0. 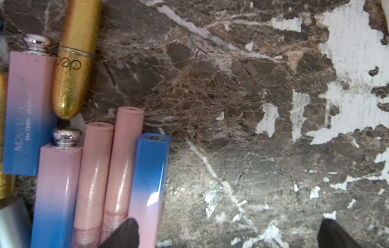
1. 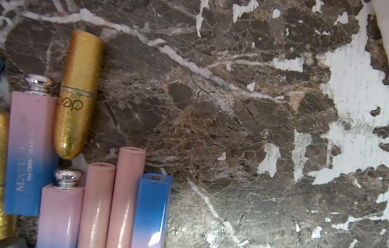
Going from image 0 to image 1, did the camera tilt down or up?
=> up
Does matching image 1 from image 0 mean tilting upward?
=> yes
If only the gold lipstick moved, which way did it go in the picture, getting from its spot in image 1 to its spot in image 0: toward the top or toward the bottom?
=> toward the top
